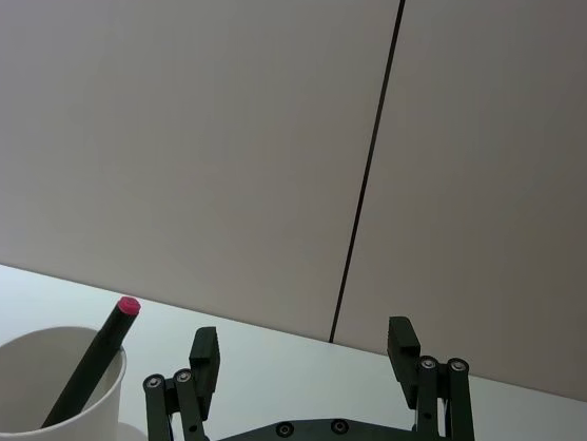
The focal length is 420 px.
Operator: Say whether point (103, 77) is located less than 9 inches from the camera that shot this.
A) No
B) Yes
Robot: A)
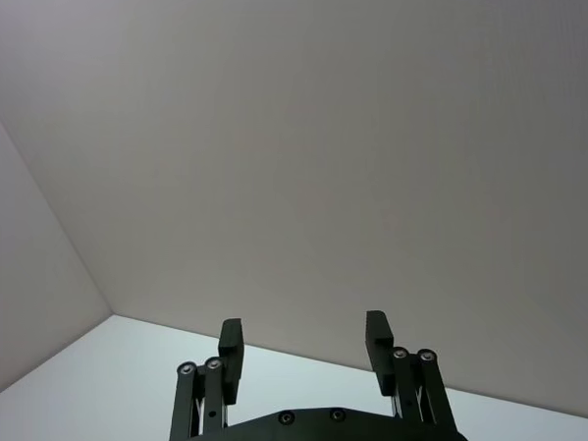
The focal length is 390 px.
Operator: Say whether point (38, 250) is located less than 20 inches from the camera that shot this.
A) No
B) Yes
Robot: A)
